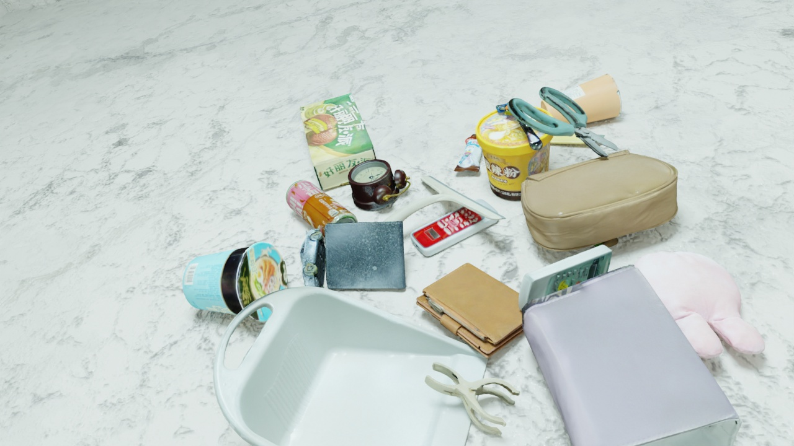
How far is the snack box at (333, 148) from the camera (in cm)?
109.9
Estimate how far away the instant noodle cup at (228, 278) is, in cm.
82.1
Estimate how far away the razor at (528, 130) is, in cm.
84.1
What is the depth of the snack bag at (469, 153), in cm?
100.2
